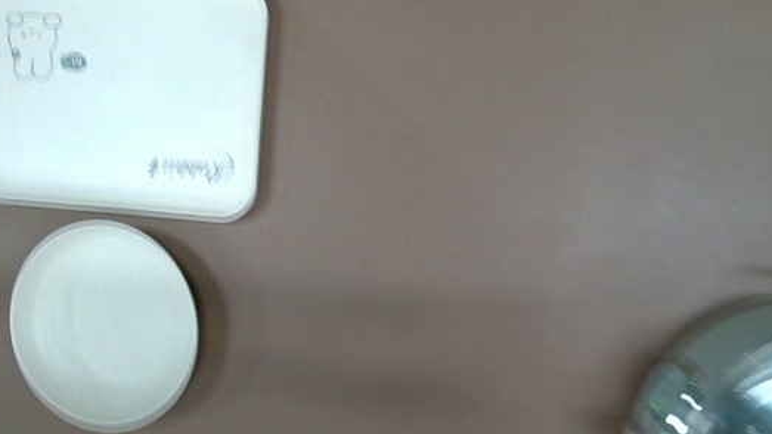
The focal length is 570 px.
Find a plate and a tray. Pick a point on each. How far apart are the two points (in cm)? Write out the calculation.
Plate: at (102, 312), depth: about 55.9 cm
Tray: at (121, 80), depth: about 53.9 cm
Gap across the image: about 22.3 cm
Depth gap = 55.9 - 53.9 = 2.0 cm
Distance = sqrt(gap across the image^2 + depth gap^2) = sqrt(22.3^2 + 2.0^2) = 22.4 cm
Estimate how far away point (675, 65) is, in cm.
46.8
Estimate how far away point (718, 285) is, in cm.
47.7
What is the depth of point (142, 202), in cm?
54.7
